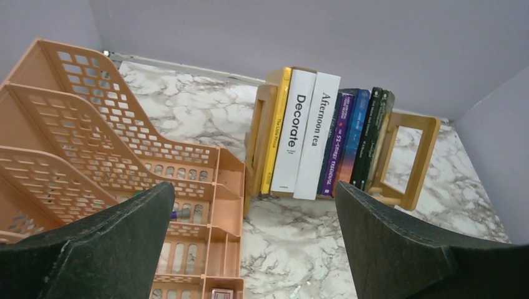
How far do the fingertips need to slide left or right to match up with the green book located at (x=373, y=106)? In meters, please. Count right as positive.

0.210

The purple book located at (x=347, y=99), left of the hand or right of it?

right

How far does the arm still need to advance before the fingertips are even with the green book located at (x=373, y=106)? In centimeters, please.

30.7

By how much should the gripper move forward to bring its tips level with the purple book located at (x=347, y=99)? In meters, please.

0.302

